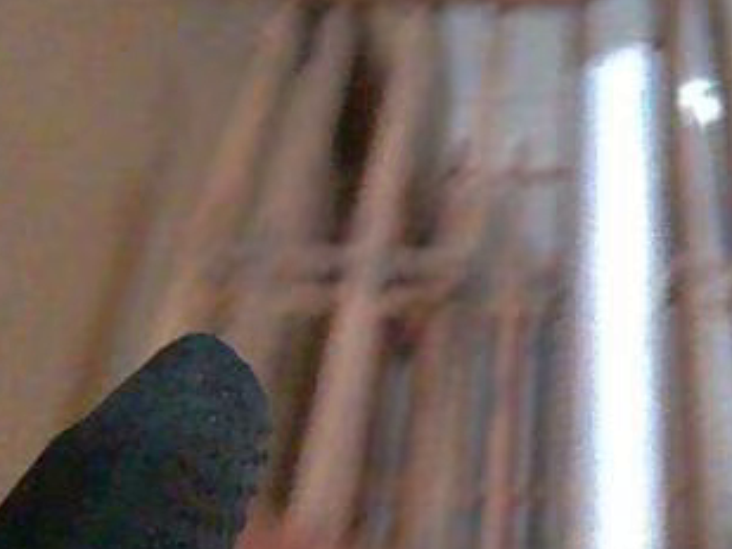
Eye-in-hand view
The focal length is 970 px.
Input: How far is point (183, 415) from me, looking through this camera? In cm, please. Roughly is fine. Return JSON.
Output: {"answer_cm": 9}
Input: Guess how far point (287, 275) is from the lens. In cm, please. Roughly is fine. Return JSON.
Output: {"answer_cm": 43}
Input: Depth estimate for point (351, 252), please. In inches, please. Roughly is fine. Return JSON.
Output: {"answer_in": 17}
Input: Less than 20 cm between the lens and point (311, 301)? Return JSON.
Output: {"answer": false}
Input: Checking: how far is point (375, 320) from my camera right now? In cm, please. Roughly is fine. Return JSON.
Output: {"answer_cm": 40}
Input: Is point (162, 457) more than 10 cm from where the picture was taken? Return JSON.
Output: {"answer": false}
